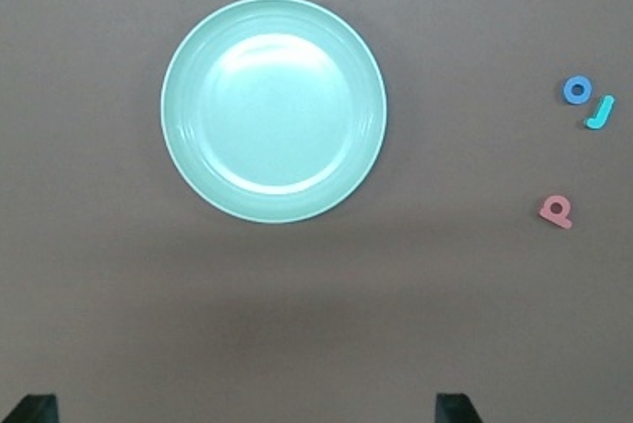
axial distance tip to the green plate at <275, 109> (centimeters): 42.0
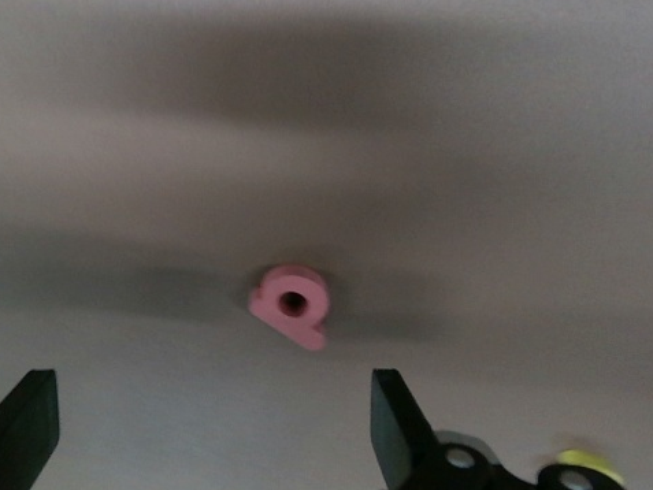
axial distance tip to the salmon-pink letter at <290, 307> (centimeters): 3.2
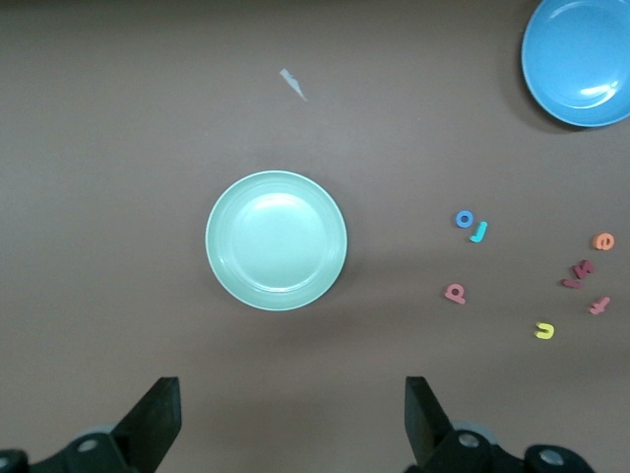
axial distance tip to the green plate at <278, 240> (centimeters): 39.3
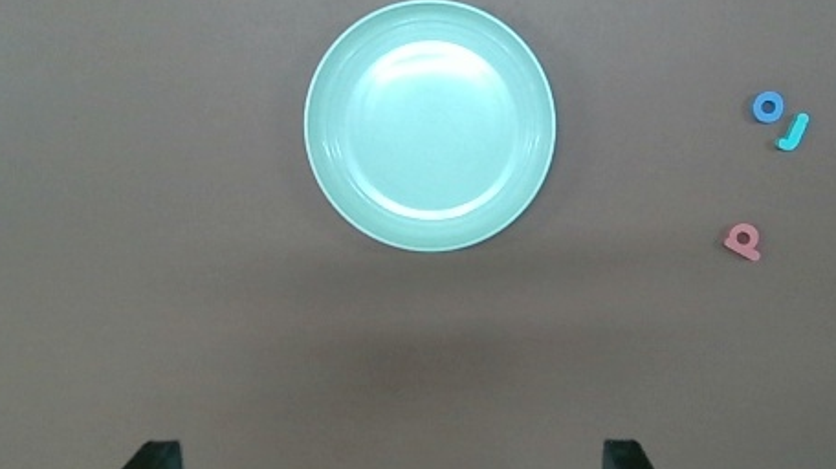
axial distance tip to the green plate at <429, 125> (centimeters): 42.0
